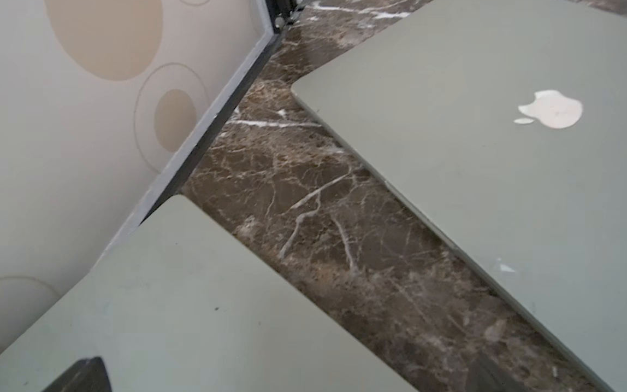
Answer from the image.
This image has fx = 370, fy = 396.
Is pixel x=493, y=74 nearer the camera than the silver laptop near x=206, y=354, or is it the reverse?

The silver laptop near x=206, y=354, I think.

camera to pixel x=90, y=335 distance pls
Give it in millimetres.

That's 198 millimetres.

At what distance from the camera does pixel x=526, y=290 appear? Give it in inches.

It's about 6.9 inches away.

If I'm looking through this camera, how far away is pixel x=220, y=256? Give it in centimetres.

21.3 centimetres or so.

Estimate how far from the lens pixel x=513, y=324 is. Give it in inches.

7.1 inches from the camera.

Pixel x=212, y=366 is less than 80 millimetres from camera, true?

No

